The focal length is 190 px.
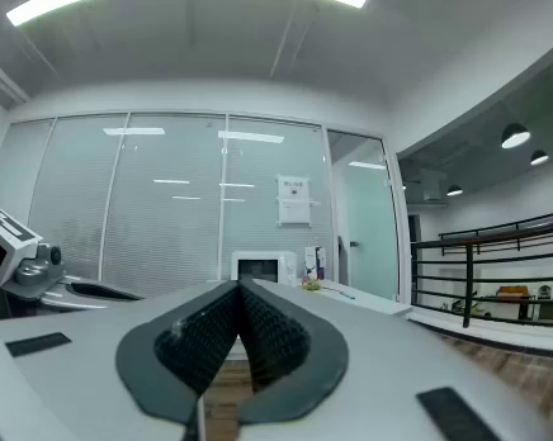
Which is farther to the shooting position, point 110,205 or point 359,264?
point 359,264

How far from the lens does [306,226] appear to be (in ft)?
6.10

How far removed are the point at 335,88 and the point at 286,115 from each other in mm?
962

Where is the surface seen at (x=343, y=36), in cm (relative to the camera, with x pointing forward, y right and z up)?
(183.9, 102.1, 235.1)

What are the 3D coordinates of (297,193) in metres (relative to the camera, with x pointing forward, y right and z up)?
(1.862, 0.206, 0.259)

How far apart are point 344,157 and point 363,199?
64.4 cm

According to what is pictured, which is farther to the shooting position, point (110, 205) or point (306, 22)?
point (306, 22)

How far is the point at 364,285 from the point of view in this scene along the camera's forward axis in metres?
2.60

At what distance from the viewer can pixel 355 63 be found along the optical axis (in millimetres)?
2292

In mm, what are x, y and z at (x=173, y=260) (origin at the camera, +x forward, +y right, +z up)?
(1498, -864, -370)

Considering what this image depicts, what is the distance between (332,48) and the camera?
2026 millimetres

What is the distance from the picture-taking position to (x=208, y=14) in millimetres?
1330

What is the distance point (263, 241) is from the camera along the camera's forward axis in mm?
1732

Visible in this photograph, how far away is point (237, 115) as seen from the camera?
5.819 feet

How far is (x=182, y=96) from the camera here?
163.4cm

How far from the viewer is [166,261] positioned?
1481mm

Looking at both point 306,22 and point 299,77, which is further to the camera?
point 299,77

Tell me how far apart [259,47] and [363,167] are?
207.1 centimetres

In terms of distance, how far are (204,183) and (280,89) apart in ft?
4.82

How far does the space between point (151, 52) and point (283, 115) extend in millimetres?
1963

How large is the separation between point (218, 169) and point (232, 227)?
561mm
